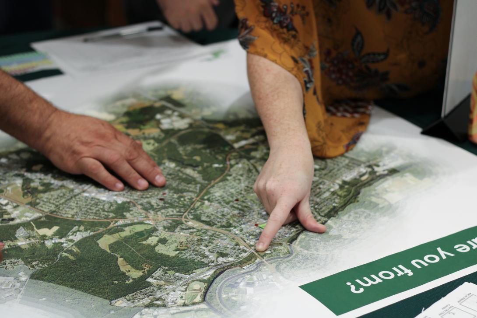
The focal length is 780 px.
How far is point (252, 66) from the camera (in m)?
0.995
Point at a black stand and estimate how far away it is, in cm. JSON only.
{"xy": [452, 123], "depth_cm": 100.4}
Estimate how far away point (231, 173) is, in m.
0.981
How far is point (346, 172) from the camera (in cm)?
96.8
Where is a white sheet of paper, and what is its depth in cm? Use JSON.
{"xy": [120, 50], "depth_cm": 134.8}
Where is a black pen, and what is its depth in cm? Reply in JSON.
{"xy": [123, 33], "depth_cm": 140.8}
